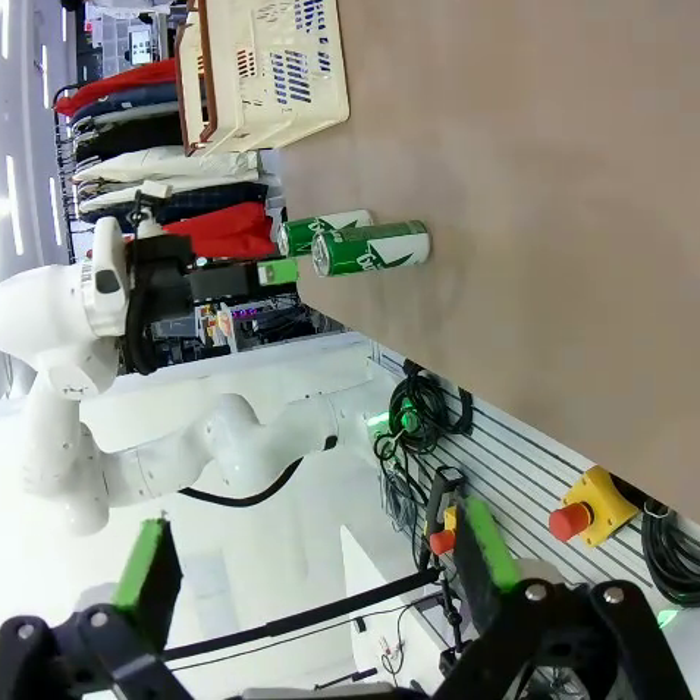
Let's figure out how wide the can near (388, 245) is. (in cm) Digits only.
4.9
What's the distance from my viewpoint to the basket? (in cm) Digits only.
65.0
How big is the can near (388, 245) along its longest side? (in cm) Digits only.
13.6
